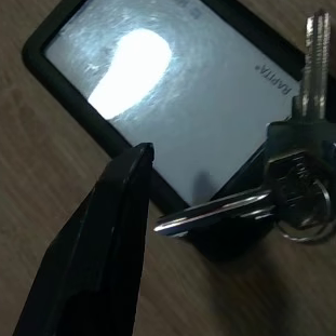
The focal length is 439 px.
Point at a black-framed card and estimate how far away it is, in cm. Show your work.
Location: (134, 79)
Endpoints: (107, 151), (239, 3)
Apparent span = sqrt((239 - 107)^2 + (151 - 3)^2) = 198 px
Actual span: about 6.7 cm
Depth = focal length * actual span / apparent span = 439 * 6.7 / 198 = 14.9 cm
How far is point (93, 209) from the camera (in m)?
0.078
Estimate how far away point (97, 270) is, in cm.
6.7
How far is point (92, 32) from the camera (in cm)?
15.8
